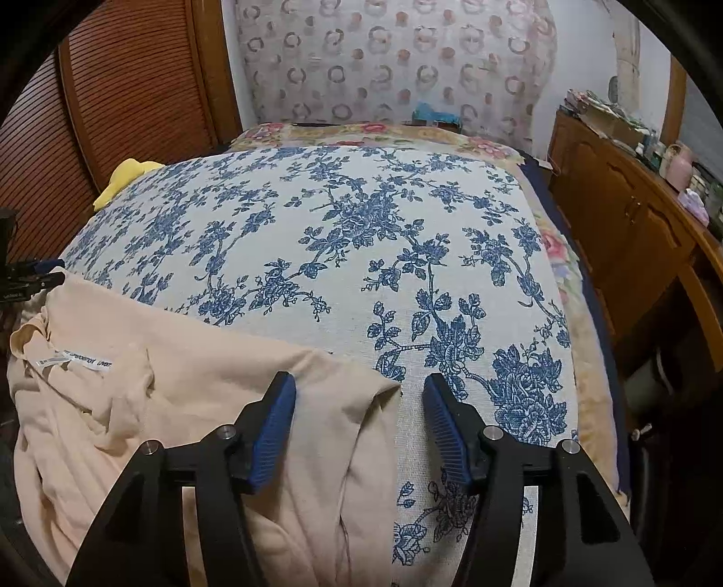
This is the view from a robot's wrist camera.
Q: Which one is more in the foreground, the surface at 168,416 or the surface at 381,207?
A: The surface at 168,416
Q: How far into the scene is the surface at 490,491, counting from the camera?
A: 53 mm
Q: Depth reading at the surface at 402,398?
A: 125 mm
Q: How far off is the surface at 298,466 from the surface at 415,254?
A: 145 mm
Q: How far back from the lens is the surface at 415,254?
A: 184 mm
Q: How far is the surface at 402,398 away from the surface at 490,491?
A: 73 mm
Q: Between the surface at 298,466 and the surface at 480,400, which is at greater depth?
A: The surface at 480,400
